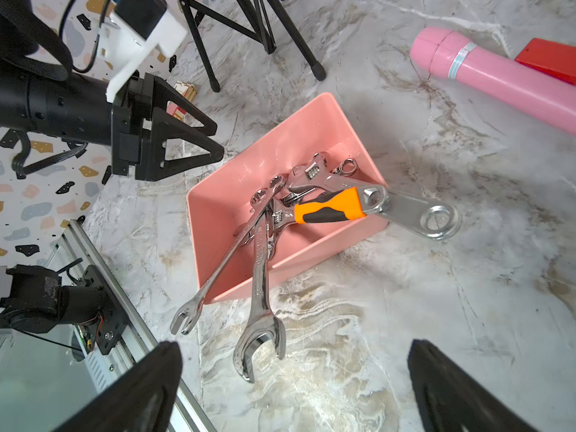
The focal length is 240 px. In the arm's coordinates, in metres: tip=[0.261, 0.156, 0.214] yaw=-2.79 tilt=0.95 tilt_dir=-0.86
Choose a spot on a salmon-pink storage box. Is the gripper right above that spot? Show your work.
Salmon-pink storage box: at (224, 210)
Where the gripper would land: (378, 335)
Gap right in the image ≈ -0.205 m
Gap up in the image ≈ 0.161 m
Image right, in the arm's axes = (cos(yaw), sin(yaw)) = (cos(-2.79), sin(-2.79)) = (-0.939, -0.344)
Image up, in the arm's axes = (-sin(yaw), cos(yaw)) = (0.344, -0.939)
Move = gap right · image right + gap up · image up = -0.205 · (-0.939, -0.344) + 0.161 · (0.344, -0.939) = (0.248, -0.081) m
New position = tip + move = (0.261, 0.156) + (0.248, -0.081) = (0.509, 0.075) m
Distance to move = √(0.248² + (-0.081)²) = 0.261 m
Lined up (within 0.02 m)? 0.261 ≥ 0.02, so no
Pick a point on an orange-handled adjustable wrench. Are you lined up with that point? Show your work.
Orange-handled adjustable wrench: at (329, 210)
Where the gripper would land: (378, 335)
Gap right in the image ≈ -0.021 m
Gap up in the image ≈ 0.106 m
Image right, in the arm's axes = (cos(yaw), sin(yaw)) = (cos(-2.79), sin(-2.79)) = (-0.939, -0.344)
Image up, in the arm's axes = (-sin(yaw), cos(yaw)) = (0.344, -0.939)
Move = gap right · image right + gap up · image up = -0.021 · (-0.939, -0.344) + 0.106 · (0.344, -0.939) = (0.056, -0.092) m
New position = tip + move = (0.261, 0.156) + (0.056, -0.092) = (0.317, 0.064) m
Distance to move = √(0.056² + (-0.092)²) = 0.108 m
Lined up (within 0.02 m)? 0.108 ≥ 0.02, so no
